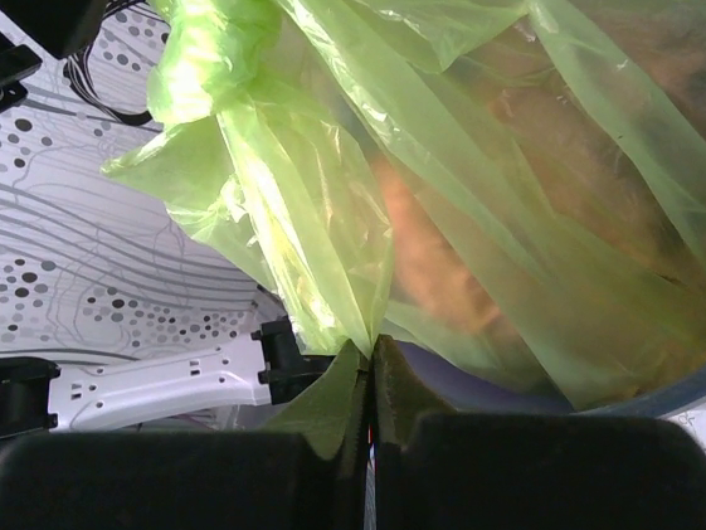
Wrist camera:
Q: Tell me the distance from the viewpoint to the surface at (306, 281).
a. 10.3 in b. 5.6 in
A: b
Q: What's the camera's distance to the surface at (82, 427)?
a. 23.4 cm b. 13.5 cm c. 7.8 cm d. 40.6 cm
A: d
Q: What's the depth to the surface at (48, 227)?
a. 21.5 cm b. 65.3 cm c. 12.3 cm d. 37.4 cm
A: b
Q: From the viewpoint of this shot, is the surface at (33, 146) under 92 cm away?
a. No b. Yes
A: b
